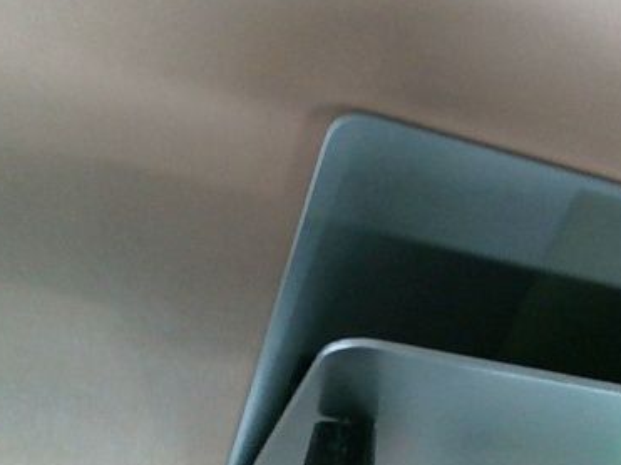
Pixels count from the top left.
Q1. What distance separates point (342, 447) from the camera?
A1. 5.8 in

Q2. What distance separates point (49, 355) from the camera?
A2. 9.6 in

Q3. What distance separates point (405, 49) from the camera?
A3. 7.4 in

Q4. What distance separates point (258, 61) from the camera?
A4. 7.5 in

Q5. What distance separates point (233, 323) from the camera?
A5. 9.4 in

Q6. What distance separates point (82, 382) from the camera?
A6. 9.8 in

